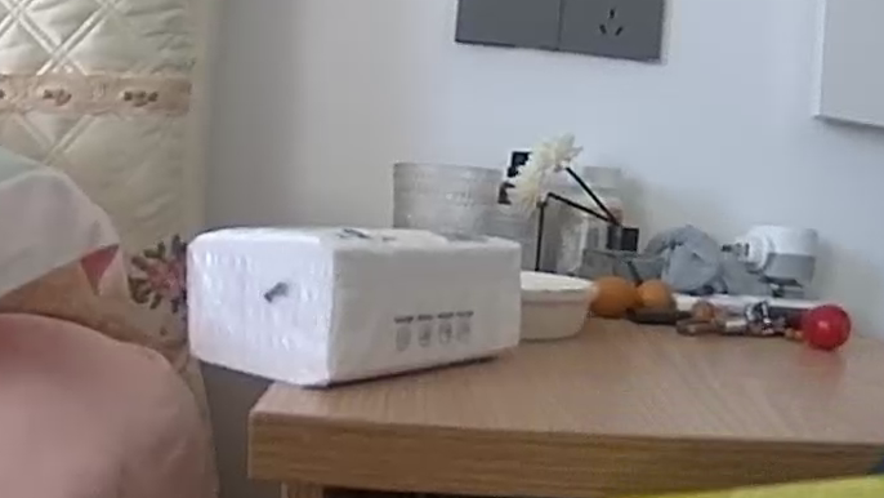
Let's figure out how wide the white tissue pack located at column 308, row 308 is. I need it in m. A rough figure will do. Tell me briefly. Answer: Roughly 0.06 metres.
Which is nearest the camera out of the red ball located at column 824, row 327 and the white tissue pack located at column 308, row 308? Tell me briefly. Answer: The white tissue pack, by the look of it.
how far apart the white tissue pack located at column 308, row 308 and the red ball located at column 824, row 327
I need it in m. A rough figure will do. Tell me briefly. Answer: roughly 0.35 metres
